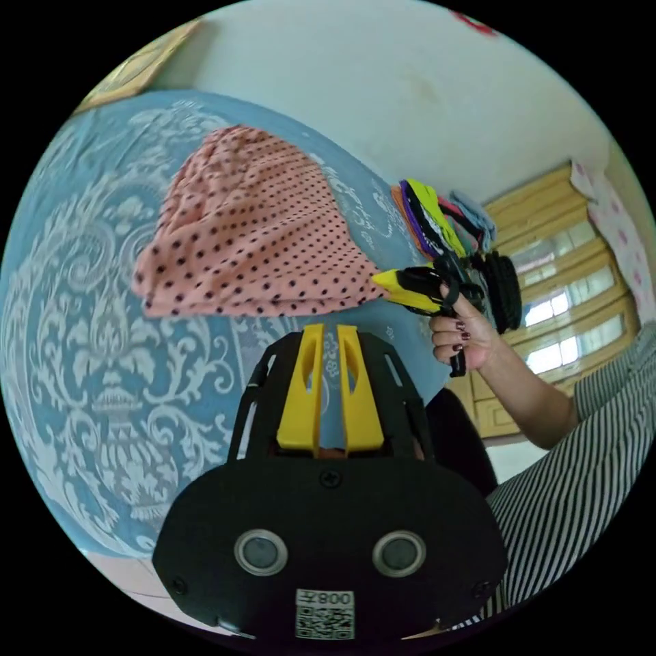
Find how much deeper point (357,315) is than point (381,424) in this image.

32 cm.

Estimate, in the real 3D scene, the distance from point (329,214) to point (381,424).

43 cm.

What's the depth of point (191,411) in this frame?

16 cm.

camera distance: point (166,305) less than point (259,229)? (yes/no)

Yes.

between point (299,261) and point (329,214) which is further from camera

Point (329,214).

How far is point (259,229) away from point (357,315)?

24 cm.

